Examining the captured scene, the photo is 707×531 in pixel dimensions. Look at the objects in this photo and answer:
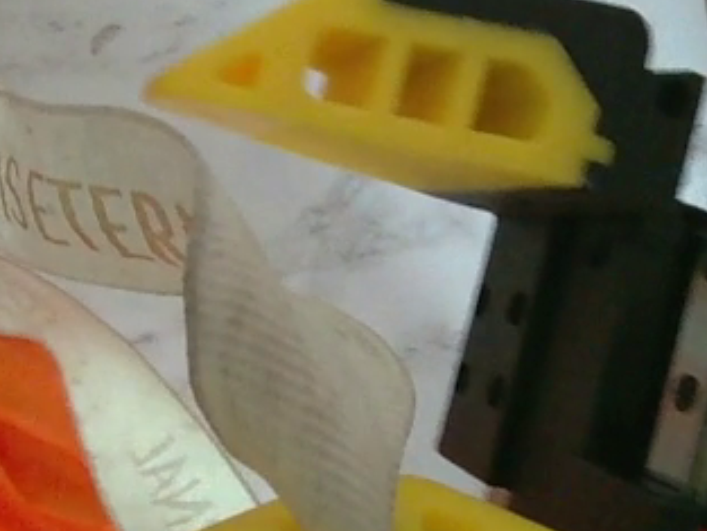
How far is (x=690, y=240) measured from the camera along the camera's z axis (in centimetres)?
14.3

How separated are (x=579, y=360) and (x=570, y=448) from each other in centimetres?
1.5

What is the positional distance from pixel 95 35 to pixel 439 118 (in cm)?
21.3

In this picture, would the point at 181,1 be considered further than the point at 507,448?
Yes

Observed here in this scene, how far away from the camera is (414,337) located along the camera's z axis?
41.3cm

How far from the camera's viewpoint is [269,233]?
1.164ft

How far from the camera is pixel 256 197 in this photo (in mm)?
349

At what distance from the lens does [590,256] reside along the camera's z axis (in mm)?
153

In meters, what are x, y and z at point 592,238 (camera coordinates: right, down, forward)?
(0.042, -0.005, 0.153)

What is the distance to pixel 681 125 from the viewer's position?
0.127m

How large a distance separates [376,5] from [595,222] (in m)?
0.056

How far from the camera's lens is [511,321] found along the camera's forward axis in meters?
0.167

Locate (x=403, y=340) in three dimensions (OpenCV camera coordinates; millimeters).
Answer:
(23, 34, 408)

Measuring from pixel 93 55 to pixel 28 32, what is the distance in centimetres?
2.3

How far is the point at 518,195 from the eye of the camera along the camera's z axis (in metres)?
0.146

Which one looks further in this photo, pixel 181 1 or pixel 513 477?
pixel 181 1

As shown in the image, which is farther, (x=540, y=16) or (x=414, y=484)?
(x=540, y=16)

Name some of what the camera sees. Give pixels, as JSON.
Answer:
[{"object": "ribbon", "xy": [272, 355]}]
